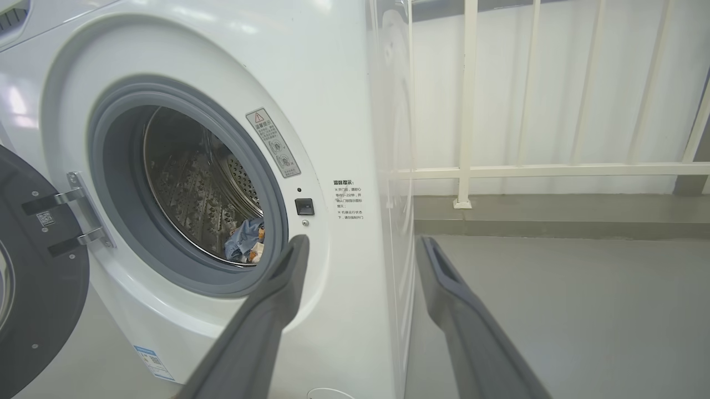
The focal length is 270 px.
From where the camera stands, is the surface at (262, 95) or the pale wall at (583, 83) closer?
surface at (262, 95)
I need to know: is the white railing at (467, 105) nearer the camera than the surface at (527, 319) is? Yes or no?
no
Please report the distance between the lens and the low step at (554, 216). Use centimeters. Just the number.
98.8
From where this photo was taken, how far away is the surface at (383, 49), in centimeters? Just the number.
28.4
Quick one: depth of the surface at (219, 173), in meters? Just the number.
0.745
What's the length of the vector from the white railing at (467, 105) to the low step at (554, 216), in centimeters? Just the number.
52.2
